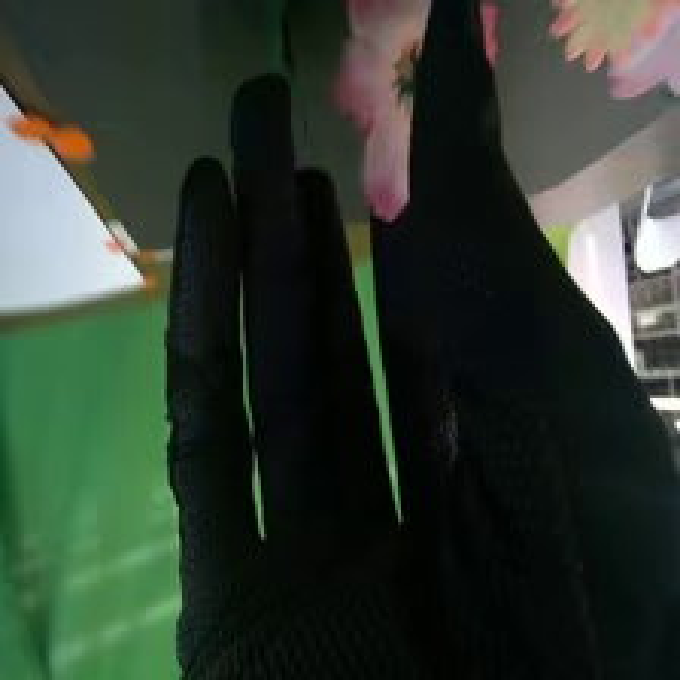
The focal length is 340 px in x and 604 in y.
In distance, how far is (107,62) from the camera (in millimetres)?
126

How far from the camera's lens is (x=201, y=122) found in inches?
6.50

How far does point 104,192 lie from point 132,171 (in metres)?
0.024

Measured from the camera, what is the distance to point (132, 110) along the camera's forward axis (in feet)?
0.486

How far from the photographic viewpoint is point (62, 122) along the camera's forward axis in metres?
0.143

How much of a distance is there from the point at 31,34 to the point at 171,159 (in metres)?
0.069

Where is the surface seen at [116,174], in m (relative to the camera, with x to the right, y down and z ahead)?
(-0.119, -0.048, 0.179)

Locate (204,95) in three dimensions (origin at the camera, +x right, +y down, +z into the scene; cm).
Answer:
(-6.1, -6.0, 15.1)

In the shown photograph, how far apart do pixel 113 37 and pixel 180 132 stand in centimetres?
4.6

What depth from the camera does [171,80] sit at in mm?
141

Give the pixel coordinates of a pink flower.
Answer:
[368,83]

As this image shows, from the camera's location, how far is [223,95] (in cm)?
15.4

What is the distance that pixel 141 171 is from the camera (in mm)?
183

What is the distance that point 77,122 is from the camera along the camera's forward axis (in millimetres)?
145
